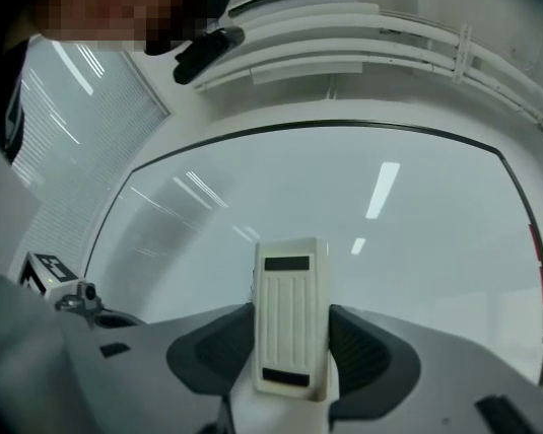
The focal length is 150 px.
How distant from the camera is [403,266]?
0.11 meters

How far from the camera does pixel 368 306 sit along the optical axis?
10.5cm

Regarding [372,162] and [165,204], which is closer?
[372,162]

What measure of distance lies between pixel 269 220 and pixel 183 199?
198mm

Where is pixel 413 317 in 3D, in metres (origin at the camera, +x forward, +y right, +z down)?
(0.084, 0.123, 0.088)

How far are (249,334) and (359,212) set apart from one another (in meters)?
0.16

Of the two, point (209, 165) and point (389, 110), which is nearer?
point (209, 165)

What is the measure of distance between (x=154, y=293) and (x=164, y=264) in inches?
1.95

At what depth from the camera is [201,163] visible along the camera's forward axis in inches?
12.88

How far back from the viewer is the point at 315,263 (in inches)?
3.65

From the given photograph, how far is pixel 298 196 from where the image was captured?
191 millimetres

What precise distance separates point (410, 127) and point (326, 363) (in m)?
0.36

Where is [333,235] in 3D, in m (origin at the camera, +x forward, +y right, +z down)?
(0.151, 0.064, 0.019)

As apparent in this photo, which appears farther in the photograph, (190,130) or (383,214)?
(190,130)

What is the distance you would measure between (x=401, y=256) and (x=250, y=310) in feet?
0.47

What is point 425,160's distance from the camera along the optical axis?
0.15 metres

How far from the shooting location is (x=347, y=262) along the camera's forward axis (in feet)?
0.43

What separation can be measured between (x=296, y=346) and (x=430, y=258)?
0.15m

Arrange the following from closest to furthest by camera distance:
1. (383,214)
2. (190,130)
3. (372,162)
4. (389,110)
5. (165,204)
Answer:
(383,214) → (372,162) → (165,204) → (389,110) → (190,130)

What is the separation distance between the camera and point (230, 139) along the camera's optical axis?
1.108 feet

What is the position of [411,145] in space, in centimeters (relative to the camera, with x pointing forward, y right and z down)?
(17.3, 21.5, -11.9)

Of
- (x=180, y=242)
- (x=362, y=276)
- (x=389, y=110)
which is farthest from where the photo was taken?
(x=389, y=110)

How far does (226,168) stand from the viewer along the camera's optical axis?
10.92 inches
